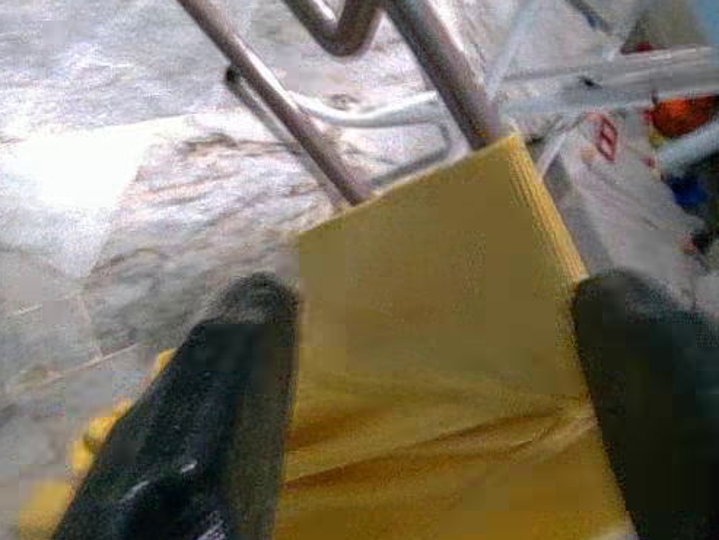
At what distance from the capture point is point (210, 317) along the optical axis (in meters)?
0.08

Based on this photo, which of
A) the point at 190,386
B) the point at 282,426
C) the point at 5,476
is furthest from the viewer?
the point at 5,476

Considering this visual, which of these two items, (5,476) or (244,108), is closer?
(5,476)

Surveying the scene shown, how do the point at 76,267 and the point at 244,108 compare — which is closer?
the point at 76,267

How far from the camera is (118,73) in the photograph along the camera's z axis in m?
0.93

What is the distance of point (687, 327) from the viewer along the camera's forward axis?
2.87 inches

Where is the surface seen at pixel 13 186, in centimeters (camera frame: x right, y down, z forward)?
(-45.1, -10.9, 79.8)

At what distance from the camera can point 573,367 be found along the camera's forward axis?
0.381ft

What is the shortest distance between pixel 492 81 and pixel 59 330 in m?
0.64

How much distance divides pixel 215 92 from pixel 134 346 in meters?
0.45

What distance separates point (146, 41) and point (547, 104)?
0.64 metres

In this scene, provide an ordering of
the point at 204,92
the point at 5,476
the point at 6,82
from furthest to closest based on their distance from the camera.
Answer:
the point at 204,92
the point at 6,82
the point at 5,476

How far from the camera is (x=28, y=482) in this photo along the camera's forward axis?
2.313 feet

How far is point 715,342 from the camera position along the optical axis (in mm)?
70

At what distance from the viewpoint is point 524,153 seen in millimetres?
135

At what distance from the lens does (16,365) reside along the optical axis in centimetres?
73.6

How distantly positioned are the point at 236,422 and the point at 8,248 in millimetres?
831

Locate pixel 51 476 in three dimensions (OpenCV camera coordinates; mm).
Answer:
(-369, 248, 717)

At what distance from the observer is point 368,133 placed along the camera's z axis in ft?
3.87

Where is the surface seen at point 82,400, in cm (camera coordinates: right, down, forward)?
(-35.1, 16.6, 76.0)

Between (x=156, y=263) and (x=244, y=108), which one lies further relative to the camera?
(x=244, y=108)

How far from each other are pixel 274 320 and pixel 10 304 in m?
0.79

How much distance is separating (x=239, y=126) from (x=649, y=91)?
2.098 feet
